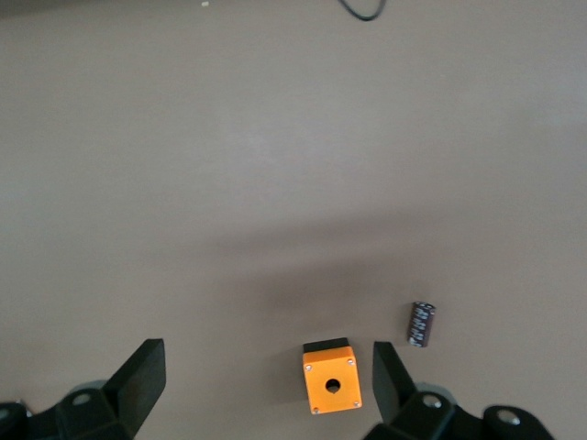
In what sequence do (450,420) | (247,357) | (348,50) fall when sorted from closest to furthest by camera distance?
(450,420), (348,50), (247,357)

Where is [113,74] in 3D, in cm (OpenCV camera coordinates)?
(-26.4, -21.2, 50.8)

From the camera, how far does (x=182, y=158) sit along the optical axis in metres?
0.52

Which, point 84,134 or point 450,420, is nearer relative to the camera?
point 450,420

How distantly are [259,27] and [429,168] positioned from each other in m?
0.32

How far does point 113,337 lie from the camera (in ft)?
1.81

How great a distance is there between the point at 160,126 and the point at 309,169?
22.7 centimetres

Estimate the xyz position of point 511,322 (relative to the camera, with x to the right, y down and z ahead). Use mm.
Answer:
(338, 158, 551)

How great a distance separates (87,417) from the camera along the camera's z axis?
0.10 meters

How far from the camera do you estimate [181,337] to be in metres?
0.55

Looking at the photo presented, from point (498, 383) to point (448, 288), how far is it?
0.18 m

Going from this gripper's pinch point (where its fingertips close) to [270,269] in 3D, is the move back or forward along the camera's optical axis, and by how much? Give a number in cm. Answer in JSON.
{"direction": "forward", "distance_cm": 37.6}

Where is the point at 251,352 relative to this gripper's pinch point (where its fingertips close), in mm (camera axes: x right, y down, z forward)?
(-58, 146, 391)

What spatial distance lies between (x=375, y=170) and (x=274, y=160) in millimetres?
149

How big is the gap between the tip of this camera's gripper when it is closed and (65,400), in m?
0.08

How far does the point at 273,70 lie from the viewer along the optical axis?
1.669ft

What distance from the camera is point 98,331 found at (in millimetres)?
549

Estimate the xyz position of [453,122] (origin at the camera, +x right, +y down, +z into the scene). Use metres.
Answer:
(0.231, -0.145, 0.518)

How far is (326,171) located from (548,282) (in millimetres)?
384

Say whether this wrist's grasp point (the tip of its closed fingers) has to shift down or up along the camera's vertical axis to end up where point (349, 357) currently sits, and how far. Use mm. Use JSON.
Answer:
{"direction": "down", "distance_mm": 132}

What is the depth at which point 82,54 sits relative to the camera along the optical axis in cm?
50.5

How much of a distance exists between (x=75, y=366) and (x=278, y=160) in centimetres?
45.4

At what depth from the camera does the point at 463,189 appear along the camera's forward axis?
0.53 meters

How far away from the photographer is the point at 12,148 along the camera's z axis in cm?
51.9

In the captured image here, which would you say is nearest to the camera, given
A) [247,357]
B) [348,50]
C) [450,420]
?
[450,420]

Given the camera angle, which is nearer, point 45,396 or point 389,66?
point 389,66
